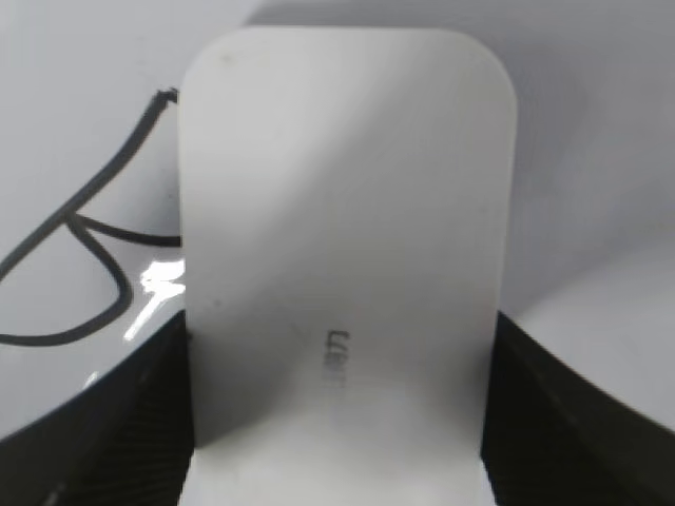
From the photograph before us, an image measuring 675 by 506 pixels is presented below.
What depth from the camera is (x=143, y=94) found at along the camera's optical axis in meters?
0.123

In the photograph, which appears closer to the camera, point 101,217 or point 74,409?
point 74,409

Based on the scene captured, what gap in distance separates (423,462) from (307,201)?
58mm

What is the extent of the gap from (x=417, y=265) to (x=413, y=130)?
25mm

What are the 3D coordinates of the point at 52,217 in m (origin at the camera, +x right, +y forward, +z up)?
(-0.071, 0.129, 0.004)

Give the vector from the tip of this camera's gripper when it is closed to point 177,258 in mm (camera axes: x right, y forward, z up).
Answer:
(-40, 12, 19)

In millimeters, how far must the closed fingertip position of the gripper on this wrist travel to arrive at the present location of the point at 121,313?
59

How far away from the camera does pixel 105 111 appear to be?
123 mm

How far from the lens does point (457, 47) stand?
91mm

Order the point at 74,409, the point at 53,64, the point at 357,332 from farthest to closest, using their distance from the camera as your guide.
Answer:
the point at 53,64
the point at 357,332
the point at 74,409

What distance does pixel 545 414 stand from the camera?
0.257 ft

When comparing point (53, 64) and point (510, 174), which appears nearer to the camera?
point (510, 174)

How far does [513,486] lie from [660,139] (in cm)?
9.7

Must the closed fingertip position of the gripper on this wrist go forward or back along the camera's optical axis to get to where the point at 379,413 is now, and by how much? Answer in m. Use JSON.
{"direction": "back", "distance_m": 0.018}

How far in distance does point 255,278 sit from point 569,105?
9.2 cm

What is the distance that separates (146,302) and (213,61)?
7.2 cm

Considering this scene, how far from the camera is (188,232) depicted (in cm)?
9.7

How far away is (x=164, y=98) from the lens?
123mm

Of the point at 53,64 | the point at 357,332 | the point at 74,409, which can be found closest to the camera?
the point at 74,409

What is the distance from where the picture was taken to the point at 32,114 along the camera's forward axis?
0.404ft

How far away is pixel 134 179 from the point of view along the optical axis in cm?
12.8

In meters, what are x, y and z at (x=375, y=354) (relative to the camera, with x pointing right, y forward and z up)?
(0.007, 0.100, -0.023)

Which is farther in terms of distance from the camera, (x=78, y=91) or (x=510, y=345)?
(x=78, y=91)

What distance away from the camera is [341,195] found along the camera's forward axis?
94mm

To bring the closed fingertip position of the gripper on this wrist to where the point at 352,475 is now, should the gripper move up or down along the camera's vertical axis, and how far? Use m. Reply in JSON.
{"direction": "down", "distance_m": 0.024}

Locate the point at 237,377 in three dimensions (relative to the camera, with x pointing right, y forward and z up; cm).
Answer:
(-2.0, 10.2, -2.8)
